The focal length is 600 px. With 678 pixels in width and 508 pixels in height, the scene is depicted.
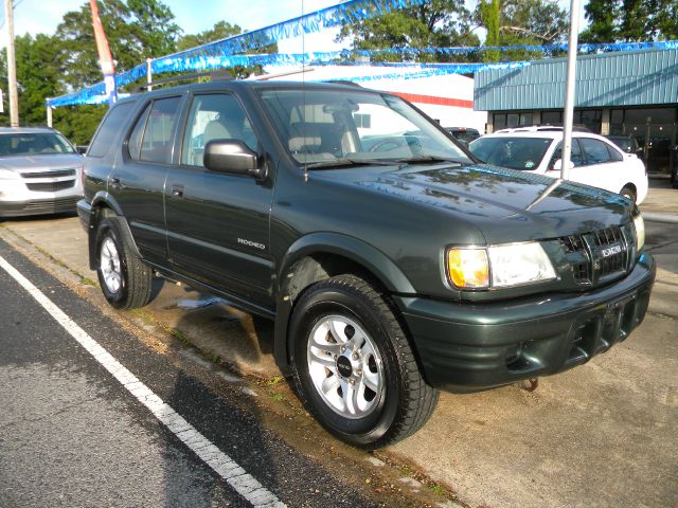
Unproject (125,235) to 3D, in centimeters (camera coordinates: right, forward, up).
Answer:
(-179, 504, 16)

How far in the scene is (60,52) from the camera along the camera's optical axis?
61.6 meters

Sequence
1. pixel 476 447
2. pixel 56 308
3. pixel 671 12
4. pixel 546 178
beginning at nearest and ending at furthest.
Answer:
1. pixel 476 447
2. pixel 546 178
3. pixel 56 308
4. pixel 671 12

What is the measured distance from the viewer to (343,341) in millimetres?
3045

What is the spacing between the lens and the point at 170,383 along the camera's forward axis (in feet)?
12.7

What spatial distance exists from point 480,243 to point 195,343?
2752mm

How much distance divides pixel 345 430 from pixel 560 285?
1269 mm

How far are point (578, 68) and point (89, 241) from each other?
74.0 ft

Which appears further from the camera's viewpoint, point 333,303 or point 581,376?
point 581,376

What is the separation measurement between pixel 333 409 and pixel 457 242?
3.80ft

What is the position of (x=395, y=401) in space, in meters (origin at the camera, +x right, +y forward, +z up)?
(0.26, 2.77, -0.68)

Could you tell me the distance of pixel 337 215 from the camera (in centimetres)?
302

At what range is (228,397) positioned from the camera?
12.0 feet

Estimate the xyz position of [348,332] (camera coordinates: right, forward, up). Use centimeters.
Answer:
(5, 306, -40)

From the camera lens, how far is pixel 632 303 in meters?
3.07

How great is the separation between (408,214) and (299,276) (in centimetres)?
84

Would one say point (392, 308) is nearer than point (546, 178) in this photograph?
Yes

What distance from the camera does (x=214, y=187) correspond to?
3820 millimetres

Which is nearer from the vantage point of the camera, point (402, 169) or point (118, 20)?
point (402, 169)

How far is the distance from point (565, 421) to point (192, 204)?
8.72 ft

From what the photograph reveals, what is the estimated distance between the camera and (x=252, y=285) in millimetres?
3650

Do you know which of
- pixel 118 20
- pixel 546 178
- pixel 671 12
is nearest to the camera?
pixel 546 178

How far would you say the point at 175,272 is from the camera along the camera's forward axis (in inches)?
179
